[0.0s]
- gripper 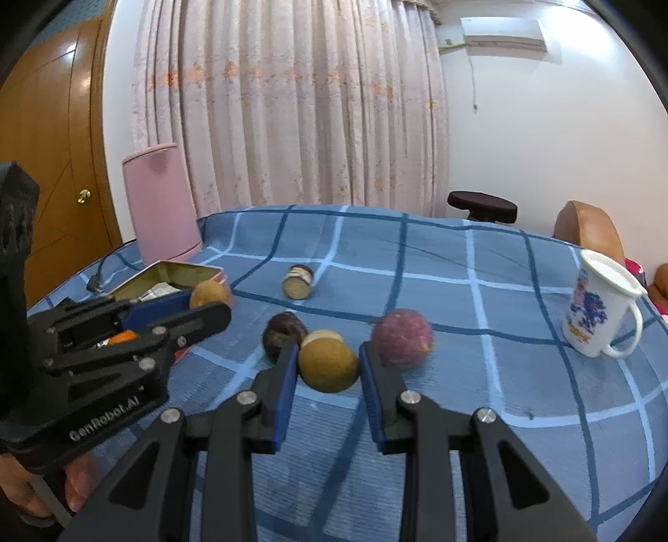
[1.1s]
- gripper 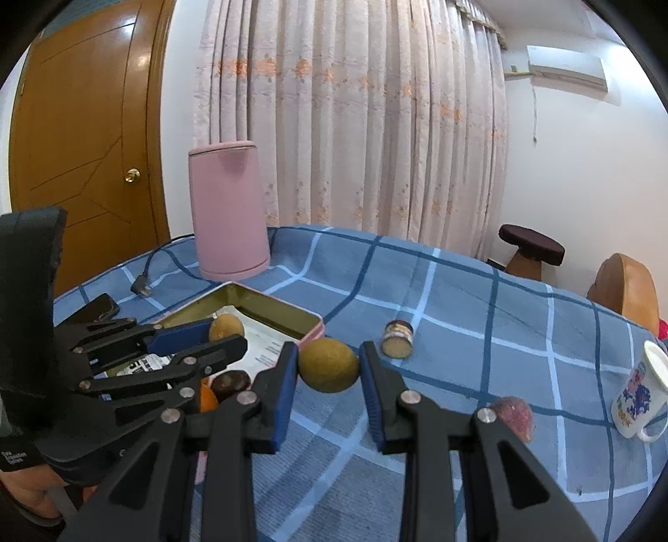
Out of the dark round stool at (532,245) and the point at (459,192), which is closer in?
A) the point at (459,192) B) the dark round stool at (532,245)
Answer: B
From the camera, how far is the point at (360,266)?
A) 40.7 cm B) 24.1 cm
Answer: A
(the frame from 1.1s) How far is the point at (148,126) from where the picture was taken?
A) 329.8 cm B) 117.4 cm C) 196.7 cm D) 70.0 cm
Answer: D
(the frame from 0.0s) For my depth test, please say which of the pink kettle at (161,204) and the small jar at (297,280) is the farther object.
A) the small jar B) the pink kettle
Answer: B
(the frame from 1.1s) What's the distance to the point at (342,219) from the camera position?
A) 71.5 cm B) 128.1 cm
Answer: B
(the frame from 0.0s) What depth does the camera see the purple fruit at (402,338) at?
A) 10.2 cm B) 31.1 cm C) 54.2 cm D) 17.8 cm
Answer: D
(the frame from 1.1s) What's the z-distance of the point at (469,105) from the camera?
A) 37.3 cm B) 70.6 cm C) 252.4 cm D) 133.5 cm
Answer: D
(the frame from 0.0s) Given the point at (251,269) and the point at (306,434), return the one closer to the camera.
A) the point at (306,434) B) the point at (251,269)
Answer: A
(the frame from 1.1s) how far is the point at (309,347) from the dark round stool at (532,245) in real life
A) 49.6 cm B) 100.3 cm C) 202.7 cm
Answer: C
